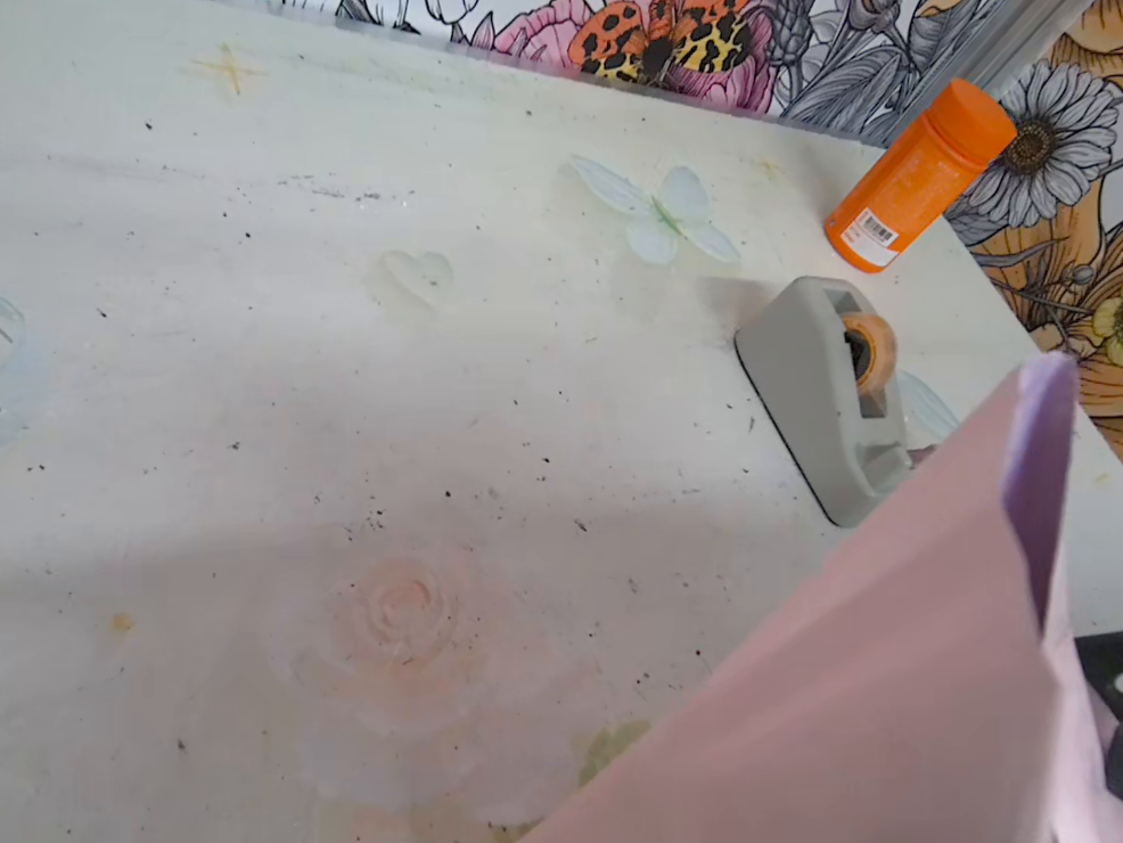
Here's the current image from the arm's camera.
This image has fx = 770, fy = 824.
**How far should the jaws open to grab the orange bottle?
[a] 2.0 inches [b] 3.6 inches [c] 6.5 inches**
a

